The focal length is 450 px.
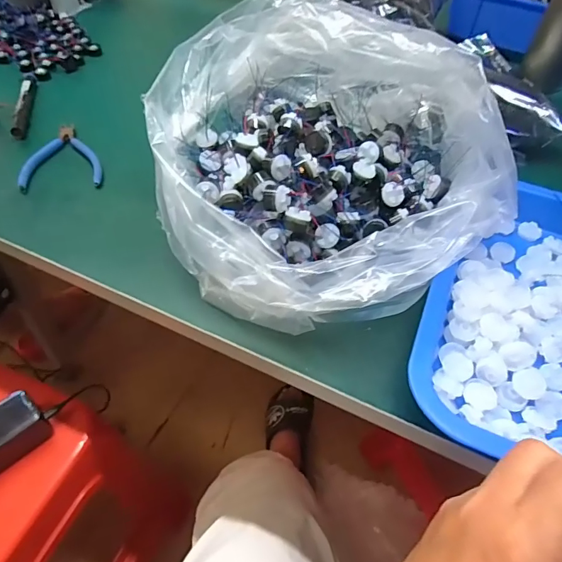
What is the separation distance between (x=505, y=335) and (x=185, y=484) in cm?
83.8

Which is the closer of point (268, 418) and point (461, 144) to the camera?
point (461, 144)

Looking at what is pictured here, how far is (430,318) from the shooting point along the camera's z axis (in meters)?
0.336

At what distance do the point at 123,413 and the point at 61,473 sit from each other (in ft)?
2.488

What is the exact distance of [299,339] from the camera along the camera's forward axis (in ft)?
1.162

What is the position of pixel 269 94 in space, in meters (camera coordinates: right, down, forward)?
(-0.014, -0.223, 0.539)

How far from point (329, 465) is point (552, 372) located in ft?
2.504

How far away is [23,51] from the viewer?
626mm

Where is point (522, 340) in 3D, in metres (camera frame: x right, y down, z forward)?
(0.186, 0.046, 0.346)

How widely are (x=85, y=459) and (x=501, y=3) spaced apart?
0.884 metres

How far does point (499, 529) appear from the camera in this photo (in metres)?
0.178

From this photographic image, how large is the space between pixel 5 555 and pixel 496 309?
1.811 ft

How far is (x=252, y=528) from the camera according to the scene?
47.6 cm

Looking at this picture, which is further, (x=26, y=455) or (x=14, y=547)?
(x=26, y=455)

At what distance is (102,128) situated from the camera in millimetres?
554

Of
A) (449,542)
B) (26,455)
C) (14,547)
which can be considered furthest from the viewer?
(26,455)

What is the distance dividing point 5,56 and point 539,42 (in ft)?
2.443

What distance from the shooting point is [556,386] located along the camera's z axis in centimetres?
32.8

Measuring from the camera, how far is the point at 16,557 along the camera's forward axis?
475mm

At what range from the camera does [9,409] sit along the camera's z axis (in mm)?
530

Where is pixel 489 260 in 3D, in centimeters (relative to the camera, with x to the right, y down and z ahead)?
(19.2, -1.8, 41.4)

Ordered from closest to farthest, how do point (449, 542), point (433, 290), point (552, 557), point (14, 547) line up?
1. point (552, 557)
2. point (449, 542)
3. point (433, 290)
4. point (14, 547)

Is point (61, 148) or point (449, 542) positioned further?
point (61, 148)
